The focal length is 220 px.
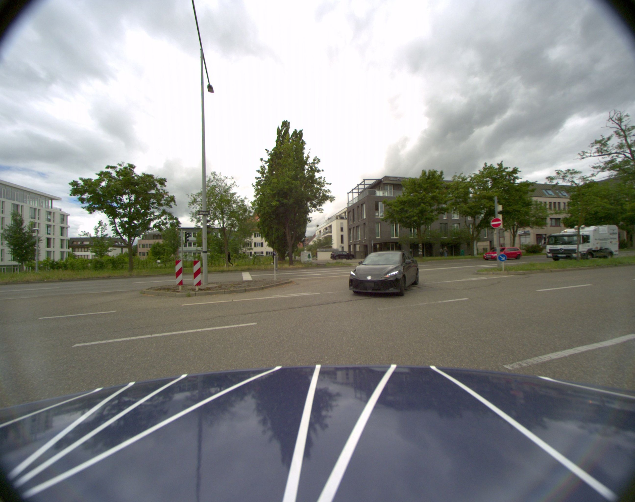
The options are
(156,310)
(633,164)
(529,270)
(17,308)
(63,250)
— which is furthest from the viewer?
(63,250)

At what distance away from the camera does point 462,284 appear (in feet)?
31.6

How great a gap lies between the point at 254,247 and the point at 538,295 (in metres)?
62.8

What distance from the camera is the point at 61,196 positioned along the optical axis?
6262 centimetres

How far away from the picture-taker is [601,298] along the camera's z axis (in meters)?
6.62

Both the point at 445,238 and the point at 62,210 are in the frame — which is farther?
the point at 62,210

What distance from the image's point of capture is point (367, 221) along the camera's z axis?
122 ft

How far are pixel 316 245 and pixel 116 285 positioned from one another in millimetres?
35077

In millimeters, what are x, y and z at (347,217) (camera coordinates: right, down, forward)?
(7017, -8768, 53774)

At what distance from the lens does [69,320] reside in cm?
606

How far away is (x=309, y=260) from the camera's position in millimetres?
28289

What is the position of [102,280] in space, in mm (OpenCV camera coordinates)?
(-14711, 1826, 15132)

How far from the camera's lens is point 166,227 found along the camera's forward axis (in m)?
19.4

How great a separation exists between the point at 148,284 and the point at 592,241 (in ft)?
112

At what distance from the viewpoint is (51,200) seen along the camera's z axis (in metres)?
60.2

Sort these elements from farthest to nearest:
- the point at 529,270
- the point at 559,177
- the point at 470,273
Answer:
the point at 559,177 > the point at 470,273 > the point at 529,270

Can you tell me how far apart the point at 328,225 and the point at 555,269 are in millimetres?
49507

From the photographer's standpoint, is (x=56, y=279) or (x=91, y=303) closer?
(x=91, y=303)

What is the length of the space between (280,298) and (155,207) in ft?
54.8

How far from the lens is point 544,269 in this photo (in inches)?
501

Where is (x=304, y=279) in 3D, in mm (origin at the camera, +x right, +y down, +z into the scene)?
(-846, 1578, 13347)

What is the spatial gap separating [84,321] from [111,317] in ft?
1.73

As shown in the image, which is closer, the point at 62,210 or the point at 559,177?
the point at 559,177
